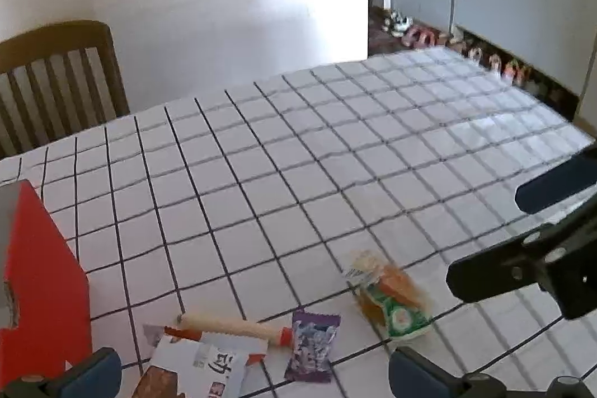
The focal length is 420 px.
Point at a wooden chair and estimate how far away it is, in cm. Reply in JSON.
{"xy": [42, 85], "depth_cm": 90.0}
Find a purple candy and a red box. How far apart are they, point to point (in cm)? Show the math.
Purple candy: pixel (311, 346), depth: about 24.1 cm
Red box: pixel (48, 281), depth: about 22.6 cm
Gap in the image plane: about 15.9 cm
Depth gap = 24.1 - 22.6 = 1.5 cm
Total distance = sqrt(gap in the image plane^2 + depth gap^2) = sqrt(15.9^2 + 1.5^2) = 16.0 cm
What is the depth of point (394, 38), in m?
2.330
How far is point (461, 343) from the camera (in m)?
0.243
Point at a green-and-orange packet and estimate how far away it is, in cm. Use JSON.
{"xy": [389, 304], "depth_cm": 23.3}
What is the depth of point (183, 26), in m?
0.971
